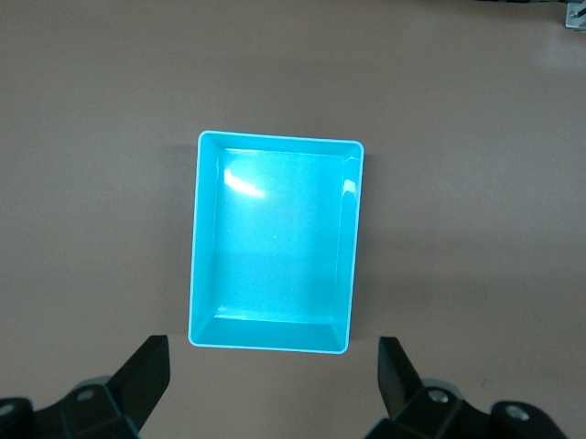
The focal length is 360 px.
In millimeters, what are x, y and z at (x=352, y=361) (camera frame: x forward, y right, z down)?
(642, 102, 251)

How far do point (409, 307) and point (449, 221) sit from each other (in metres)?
0.170

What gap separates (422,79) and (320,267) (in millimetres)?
376

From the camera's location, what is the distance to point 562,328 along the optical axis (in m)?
0.653

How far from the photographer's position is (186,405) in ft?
2.085

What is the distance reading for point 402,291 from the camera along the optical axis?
25.11 inches

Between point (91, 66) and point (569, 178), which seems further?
point (569, 178)

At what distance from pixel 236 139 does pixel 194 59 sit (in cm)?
17.9

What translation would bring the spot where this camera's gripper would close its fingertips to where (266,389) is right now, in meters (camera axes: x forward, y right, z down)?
(0.475, -0.042, 0.238)

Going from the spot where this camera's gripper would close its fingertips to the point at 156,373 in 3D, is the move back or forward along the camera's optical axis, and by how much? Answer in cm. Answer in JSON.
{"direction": "back", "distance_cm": 2.5}

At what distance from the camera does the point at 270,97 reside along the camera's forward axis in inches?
23.97

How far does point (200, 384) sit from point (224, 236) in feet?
0.892

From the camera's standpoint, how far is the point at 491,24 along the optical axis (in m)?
0.615

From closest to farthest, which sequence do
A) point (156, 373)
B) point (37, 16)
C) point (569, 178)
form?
point (156, 373) < point (37, 16) < point (569, 178)

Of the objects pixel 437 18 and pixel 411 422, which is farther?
pixel 437 18

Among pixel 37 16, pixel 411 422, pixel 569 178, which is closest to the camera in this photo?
pixel 411 422

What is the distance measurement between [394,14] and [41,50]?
600 millimetres

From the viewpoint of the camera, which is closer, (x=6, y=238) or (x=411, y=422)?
(x=411, y=422)

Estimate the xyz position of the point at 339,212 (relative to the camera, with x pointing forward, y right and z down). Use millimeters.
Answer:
(625, 76, -19)

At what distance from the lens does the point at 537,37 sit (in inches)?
24.38

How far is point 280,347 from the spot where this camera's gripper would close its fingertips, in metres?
0.395

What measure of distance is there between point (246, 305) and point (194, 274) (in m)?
0.136

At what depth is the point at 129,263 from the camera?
2.023ft

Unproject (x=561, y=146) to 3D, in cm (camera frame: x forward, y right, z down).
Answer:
(63.3, 47.8, -13.8)

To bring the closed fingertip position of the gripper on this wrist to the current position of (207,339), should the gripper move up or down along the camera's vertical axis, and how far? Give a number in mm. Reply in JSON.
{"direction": "down", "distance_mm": 118}

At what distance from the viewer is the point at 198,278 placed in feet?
1.806

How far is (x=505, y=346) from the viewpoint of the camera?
65.1 cm
